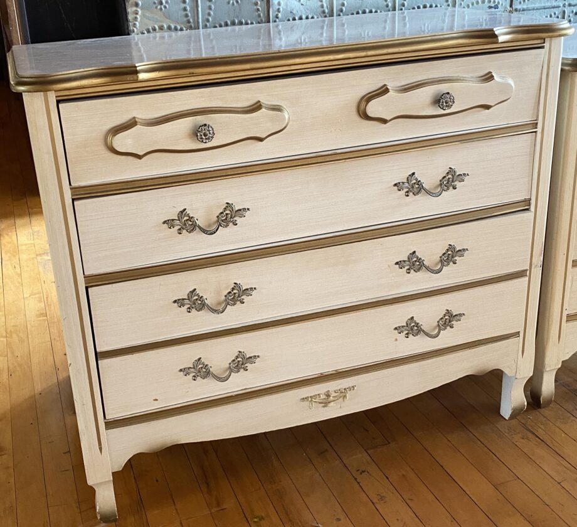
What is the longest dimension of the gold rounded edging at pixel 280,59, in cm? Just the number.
99.4
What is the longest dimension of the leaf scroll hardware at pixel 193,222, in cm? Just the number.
16.2
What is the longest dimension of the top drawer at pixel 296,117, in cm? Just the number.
86.2
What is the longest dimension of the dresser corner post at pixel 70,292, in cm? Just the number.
77.7
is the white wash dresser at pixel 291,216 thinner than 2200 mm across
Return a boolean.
true
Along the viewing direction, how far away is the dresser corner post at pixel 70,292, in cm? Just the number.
192.5
